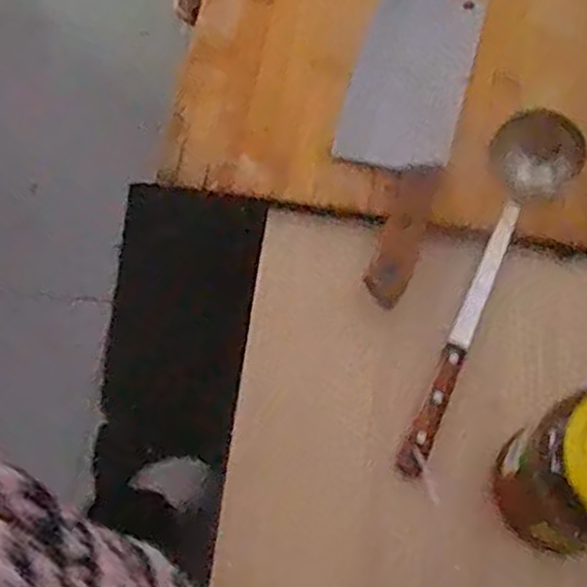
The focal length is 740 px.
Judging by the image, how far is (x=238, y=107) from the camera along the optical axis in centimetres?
60.8

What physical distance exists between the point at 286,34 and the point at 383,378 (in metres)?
0.307

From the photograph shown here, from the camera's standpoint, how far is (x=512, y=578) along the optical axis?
0.491 m

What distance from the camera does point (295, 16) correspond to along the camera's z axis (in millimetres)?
637

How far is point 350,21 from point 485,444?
0.378 m

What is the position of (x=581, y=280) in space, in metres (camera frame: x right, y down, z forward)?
(0.226, -0.010, 0.563)

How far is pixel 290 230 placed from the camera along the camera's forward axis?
0.576 metres

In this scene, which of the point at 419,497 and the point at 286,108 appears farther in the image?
the point at 286,108

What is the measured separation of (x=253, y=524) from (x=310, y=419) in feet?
0.275

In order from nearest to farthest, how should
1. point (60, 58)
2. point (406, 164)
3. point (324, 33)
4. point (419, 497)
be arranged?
point (419, 497), point (406, 164), point (324, 33), point (60, 58)

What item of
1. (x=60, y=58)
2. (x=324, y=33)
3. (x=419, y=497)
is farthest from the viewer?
(x=60, y=58)

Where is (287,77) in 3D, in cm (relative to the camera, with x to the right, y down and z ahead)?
(-0.5, -18.0, 61.7)

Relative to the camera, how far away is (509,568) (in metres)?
0.492

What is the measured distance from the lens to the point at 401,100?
1.923 feet

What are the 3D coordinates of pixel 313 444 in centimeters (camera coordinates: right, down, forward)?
(1.5, 11.0, 53.5)

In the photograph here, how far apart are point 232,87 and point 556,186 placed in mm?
274

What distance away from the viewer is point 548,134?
1.766ft

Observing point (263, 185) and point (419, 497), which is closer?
point (419, 497)

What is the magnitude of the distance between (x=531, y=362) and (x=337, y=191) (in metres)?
0.199

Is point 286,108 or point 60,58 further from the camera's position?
point 60,58

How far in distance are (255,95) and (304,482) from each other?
0.313 metres

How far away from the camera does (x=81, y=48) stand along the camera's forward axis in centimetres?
183.1

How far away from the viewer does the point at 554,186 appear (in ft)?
1.823
